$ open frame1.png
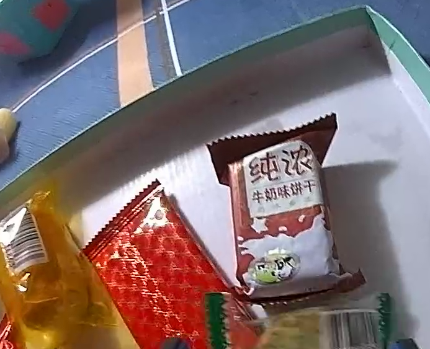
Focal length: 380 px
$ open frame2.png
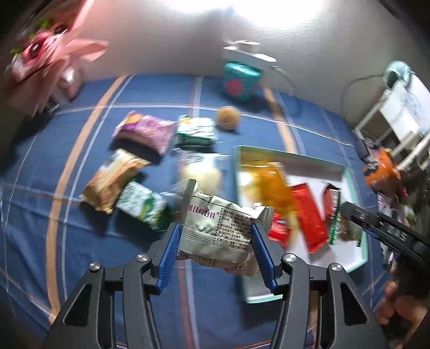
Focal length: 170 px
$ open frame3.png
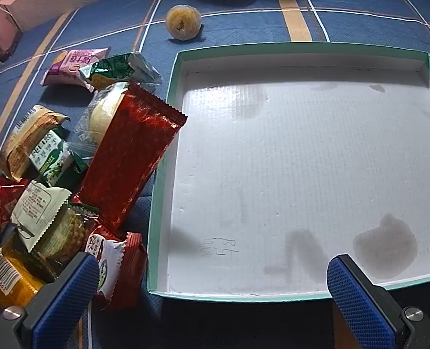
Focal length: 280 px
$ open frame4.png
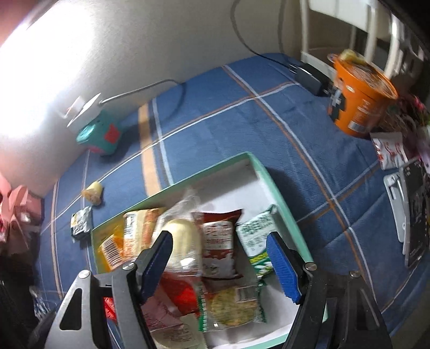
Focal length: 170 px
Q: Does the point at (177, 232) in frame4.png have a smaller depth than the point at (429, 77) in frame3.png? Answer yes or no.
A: yes
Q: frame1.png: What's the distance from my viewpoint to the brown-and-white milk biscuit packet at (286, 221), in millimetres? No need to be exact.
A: 149
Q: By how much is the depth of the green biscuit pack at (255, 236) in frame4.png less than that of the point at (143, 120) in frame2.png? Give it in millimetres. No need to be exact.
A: 98
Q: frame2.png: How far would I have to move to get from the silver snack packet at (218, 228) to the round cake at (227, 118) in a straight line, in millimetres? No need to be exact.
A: 238
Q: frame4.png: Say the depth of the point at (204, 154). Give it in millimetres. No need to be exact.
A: 247
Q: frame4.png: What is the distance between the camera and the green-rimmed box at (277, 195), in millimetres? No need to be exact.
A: 174
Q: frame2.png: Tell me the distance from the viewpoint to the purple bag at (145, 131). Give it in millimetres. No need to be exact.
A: 252
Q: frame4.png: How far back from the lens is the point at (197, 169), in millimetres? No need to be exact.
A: 240
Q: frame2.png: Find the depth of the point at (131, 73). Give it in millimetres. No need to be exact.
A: 358
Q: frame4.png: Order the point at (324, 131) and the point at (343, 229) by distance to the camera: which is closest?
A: point at (343, 229)
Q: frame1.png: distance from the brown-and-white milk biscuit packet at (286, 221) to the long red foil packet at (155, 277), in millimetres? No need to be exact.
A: 71
